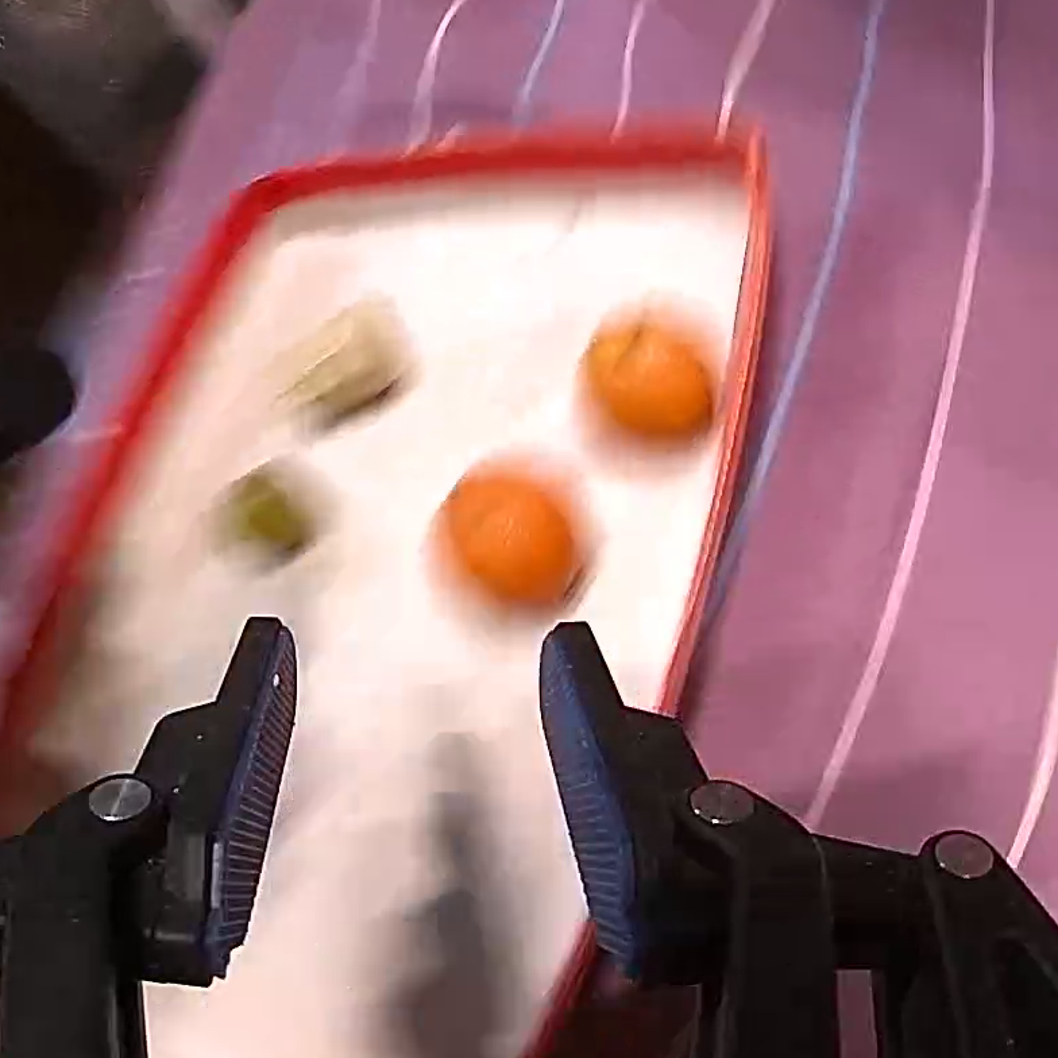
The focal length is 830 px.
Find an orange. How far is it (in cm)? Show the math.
Position in the image: (509, 535)
Edges: (454, 489), (576, 578)
Apparent size = sqrt((576 - 454)^2 + (578 - 489)^2) = 151 px
True size ≈ 3.4 cm
Depth = focal length * true size / apparent size = 830 * 3.4 / 151 = 18.7 cm
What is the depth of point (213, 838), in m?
0.072
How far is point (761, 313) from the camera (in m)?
0.183
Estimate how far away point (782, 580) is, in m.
0.167
